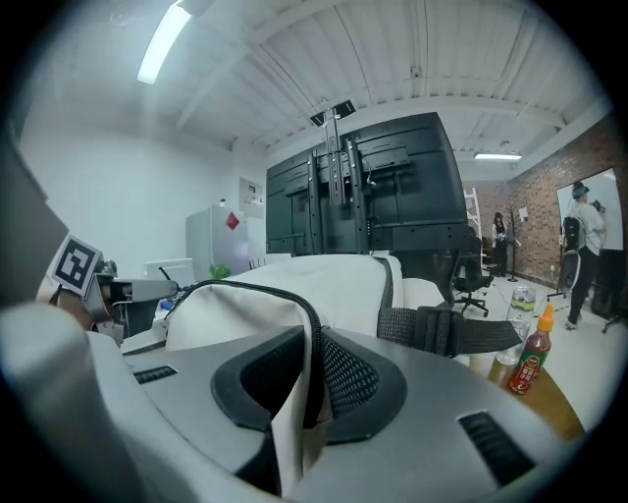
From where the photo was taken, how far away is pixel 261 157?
2.409 metres

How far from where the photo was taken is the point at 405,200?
0.580m

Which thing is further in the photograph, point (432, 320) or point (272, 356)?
point (432, 320)

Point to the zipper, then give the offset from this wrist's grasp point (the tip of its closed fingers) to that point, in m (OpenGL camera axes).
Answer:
(282, 294), offset (-0.020, 0.015, -0.019)

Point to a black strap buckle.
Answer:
[442,331]

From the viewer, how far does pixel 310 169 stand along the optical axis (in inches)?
27.65

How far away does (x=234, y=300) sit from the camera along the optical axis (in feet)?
0.459

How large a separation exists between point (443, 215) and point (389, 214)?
0.774ft

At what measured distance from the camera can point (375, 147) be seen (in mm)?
571

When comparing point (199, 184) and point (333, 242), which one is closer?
point (333, 242)

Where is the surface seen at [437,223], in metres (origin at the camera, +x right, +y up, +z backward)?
(0.518, 0.112, -0.510)

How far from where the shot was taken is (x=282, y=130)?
6.686 ft

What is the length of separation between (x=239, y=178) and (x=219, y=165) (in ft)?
1.250

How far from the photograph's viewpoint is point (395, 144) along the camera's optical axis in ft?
1.713

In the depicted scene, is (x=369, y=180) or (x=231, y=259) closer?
(x=369, y=180)

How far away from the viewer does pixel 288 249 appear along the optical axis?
936mm

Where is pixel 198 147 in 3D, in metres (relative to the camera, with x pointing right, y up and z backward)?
(-1.643, 1.471, -1.558)

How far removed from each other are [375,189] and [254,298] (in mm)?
710

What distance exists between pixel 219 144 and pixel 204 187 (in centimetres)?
82.9
